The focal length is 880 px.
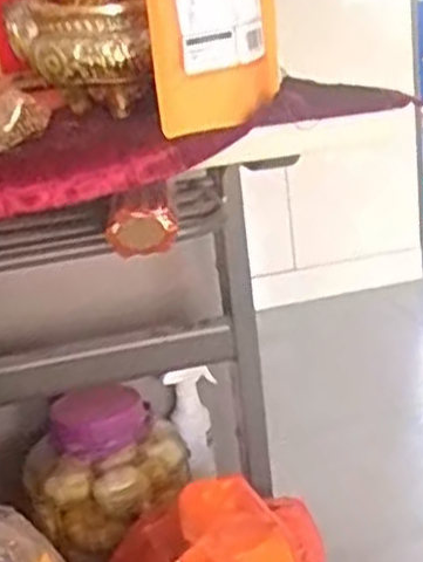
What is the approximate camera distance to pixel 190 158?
26.26 inches

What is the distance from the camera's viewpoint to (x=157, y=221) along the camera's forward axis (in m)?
0.759

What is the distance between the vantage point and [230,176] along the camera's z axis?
92.6 cm

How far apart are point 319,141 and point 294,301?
1.667 m

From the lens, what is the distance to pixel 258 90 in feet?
2.365

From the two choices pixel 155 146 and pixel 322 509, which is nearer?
pixel 155 146

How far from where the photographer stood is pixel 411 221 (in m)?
2.401

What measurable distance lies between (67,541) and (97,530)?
41 mm

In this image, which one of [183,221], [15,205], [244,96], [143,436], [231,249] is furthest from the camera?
[143,436]

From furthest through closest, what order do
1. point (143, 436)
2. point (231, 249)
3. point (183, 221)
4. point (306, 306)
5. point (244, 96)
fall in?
1. point (306, 306)
2. point (143, 436)
3. point (231, 249)
4. point (183, 221)
5. point (244, 96)

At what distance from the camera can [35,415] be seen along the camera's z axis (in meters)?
1.114

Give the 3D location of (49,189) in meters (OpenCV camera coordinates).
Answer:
(-0.111, -0.063, 0.626)

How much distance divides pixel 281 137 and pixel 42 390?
0.520m

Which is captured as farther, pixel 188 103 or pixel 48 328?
pixel 48 328

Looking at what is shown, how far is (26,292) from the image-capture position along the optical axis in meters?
1.127

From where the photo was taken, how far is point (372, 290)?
242.3 centimetres

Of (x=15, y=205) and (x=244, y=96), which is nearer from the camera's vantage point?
(x=15, y=205)

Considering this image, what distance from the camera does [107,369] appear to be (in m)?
1.071

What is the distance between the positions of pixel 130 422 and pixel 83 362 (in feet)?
0.336

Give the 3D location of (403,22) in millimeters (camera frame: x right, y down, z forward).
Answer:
(516, -693, 2342)

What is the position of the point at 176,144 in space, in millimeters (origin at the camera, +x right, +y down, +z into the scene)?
(-25, -102, 667)

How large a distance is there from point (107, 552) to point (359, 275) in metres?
1.443

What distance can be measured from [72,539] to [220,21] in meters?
0.687
